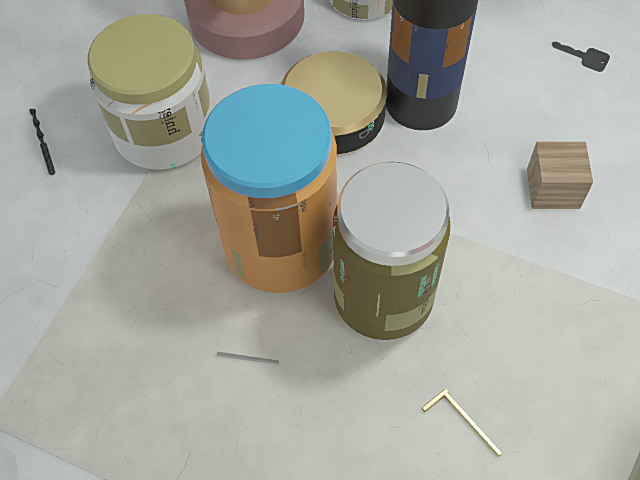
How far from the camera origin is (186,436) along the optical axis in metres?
0.538

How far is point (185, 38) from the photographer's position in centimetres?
58.5

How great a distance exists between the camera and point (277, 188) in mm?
470

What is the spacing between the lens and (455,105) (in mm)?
653

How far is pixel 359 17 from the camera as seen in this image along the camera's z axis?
713 millimetres

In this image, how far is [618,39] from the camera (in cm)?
70.3

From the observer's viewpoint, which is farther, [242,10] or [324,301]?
[242,10]

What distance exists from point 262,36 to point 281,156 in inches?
9.23

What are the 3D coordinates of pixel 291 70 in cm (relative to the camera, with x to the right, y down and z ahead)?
(-2.3, -13.6, 64.8)

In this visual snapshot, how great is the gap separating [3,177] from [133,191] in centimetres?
10.7

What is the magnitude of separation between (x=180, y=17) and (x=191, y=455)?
395mm

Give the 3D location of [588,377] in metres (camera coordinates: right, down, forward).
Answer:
(0.183, 0.094, 0.552)

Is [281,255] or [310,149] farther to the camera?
[281,255]

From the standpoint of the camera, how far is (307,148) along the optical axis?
479 millimetres

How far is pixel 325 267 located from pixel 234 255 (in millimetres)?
69

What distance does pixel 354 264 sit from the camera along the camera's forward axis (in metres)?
0.482

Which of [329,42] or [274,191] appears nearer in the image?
[274,191]
